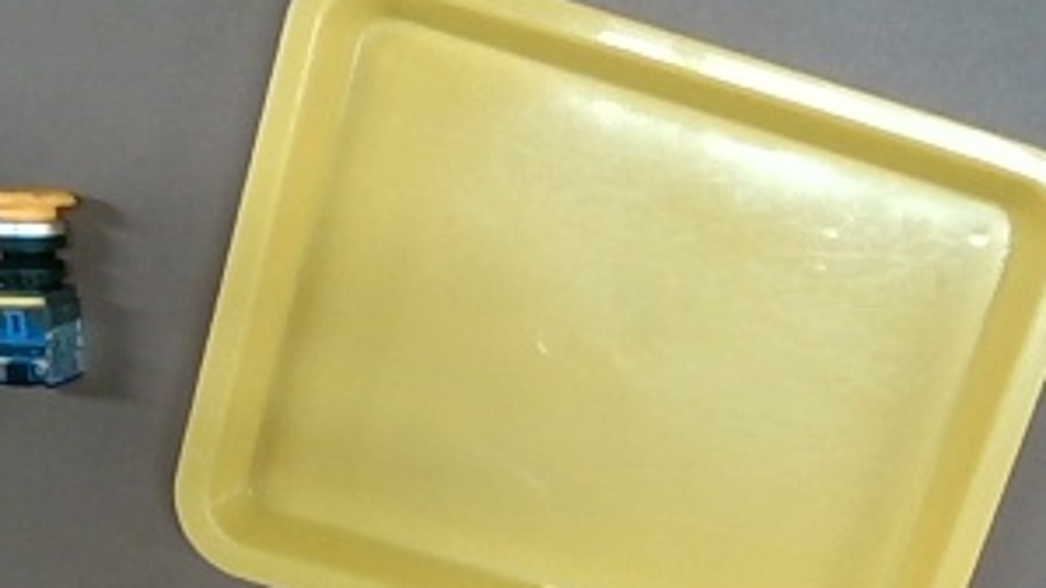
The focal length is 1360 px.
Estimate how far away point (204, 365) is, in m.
0.553
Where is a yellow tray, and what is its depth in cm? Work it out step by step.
Position in the image: (645, 383)
Edge pixels: (232, 240), (1013, 463)
Apparent size = √((1013 - 232)² + (463 - 240)²) = 812 px
True size ≈ 33.0 cm
Distance = focal length · true size / apparent size = 1360 · 33.0 / 812 = 55.3 cm
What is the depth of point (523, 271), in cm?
57.0
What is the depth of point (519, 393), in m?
0.581
